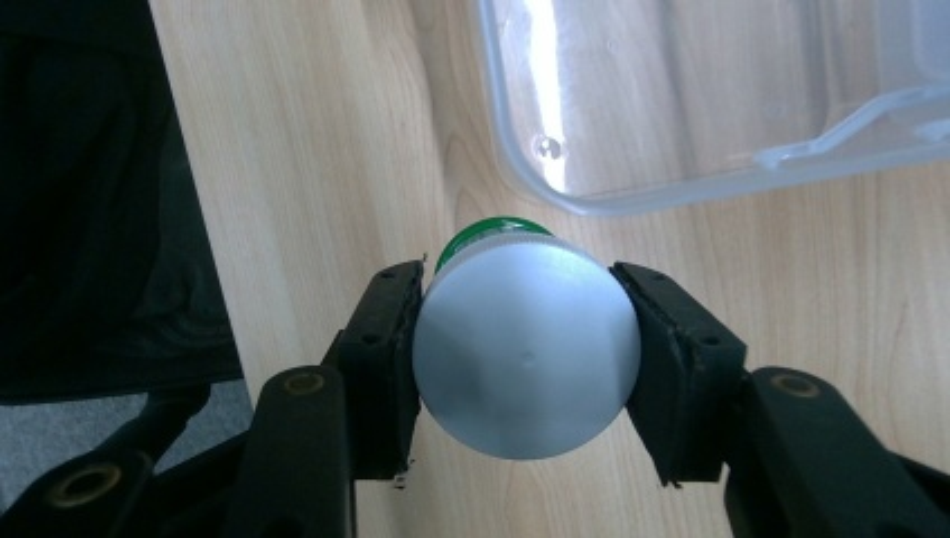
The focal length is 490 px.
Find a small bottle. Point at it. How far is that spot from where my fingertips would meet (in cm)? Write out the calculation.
Where the fingertips would meet: at (512, 306), depth ~ 11.2 cm
Small bottle: at (527, 350), depth ~ 8.4 cm
Forward = object depth - fingertip depth = 8.4 - 11.2 = -2.8 cm
Right of the fingertips ~ 0.0 cm
Down from the fingertips ~ 0.6 cm
Distance = sqrt(forward**2 + right**2 + down**2) = sqrt((-2.8)**2 + 0.0**2 + 0.6**2) = 2.9 cm
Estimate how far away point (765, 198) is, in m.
0.253
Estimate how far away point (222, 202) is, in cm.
24.9
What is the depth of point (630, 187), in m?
0.251
